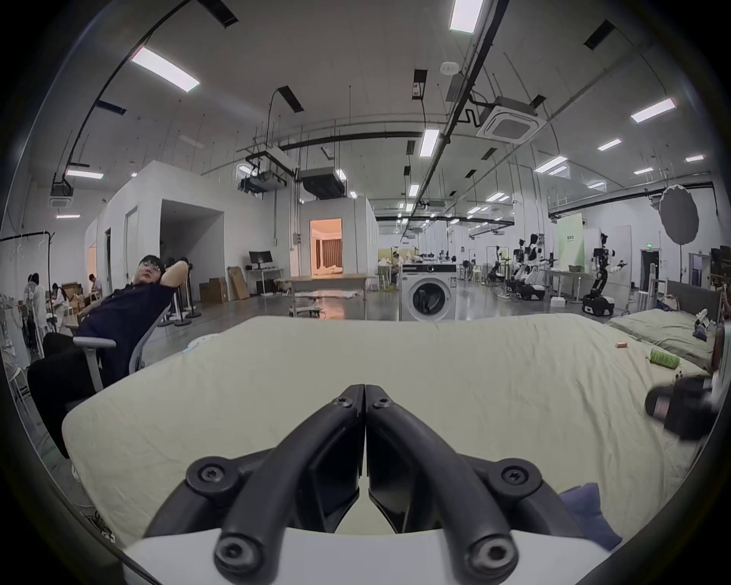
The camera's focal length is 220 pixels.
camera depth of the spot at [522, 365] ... 513 millimetres.
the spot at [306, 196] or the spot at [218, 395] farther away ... The spot at [306, 196].
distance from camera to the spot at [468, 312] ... 3497 millimetres.
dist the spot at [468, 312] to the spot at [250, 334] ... 3522 millimetres.
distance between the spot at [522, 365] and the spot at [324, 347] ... 659 millimetres.
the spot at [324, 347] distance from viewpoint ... 743 millimetres.
